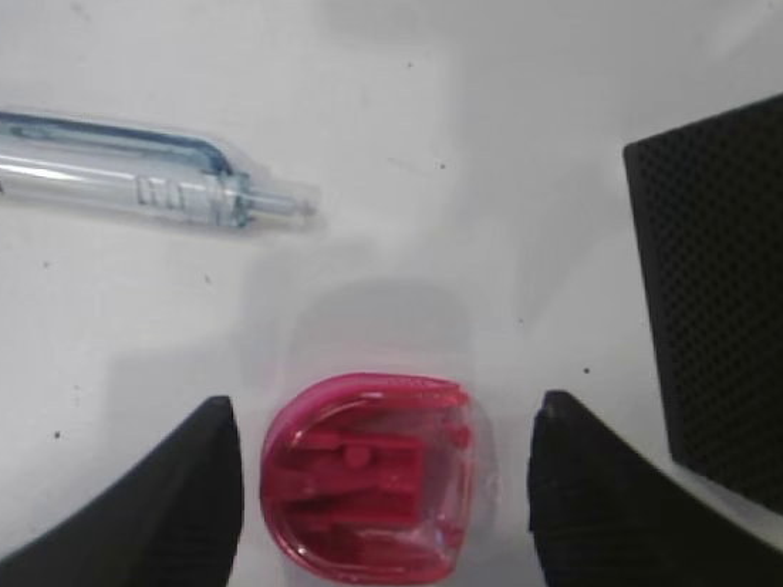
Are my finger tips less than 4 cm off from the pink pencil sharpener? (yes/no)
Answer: Yes
